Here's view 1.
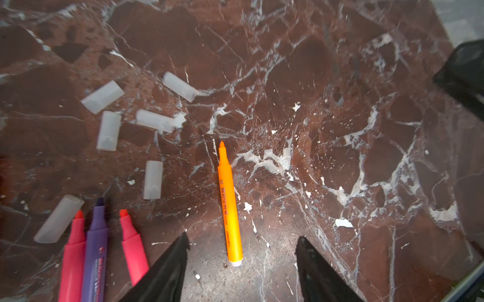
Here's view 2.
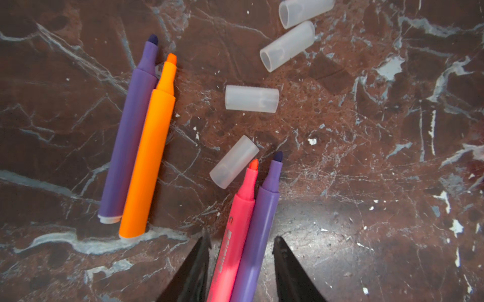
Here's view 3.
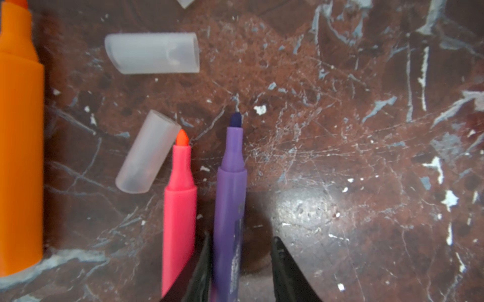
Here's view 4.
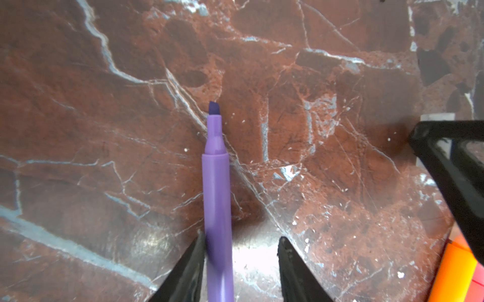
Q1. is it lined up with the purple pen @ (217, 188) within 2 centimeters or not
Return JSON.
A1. {"estimate": false}

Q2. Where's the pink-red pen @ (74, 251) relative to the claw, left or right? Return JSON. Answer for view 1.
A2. {"estimate": "left"}

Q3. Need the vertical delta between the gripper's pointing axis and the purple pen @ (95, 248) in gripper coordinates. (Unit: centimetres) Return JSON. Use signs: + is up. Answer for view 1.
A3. {"up_cm": -5.3}

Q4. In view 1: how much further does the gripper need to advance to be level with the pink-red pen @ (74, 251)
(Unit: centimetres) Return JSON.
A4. {"estimate_cm": 3.5}

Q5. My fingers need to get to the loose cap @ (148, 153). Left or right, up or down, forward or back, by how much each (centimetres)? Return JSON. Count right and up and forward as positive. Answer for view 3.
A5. {"right_cm": -4.2, "up_cm": 5.1, "forward_cm": 0.9}

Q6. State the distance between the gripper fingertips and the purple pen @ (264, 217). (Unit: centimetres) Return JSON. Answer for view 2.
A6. {"estimate_cm": 2.7}

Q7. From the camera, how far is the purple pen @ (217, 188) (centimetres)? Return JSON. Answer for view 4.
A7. {"estimate_cm": 9.2}

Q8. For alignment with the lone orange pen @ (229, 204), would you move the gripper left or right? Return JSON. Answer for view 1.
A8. {"estimate": "left"}

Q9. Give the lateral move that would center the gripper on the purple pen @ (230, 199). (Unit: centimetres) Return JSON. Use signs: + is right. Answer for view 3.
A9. {"right_cm": -0.4}

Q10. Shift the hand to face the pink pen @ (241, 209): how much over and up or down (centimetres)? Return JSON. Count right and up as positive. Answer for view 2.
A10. {"right_cm": 0.1, "up_cm": 0.4}

